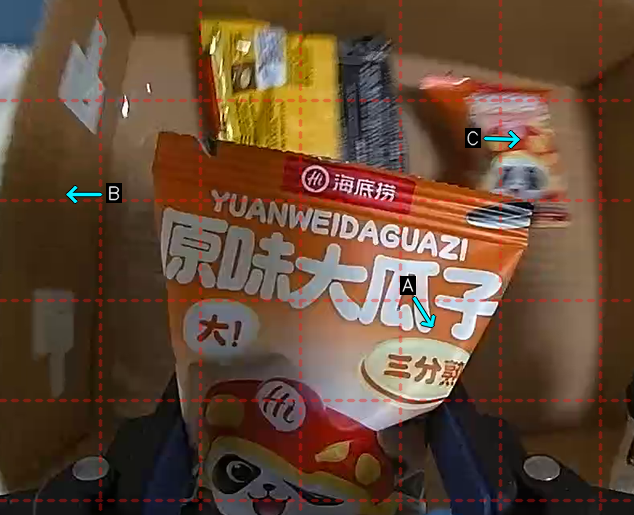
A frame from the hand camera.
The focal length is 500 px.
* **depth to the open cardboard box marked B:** 21 cm
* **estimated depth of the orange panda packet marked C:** 26 cm
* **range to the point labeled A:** 9 cm
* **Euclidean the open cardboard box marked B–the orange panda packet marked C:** 24 cm
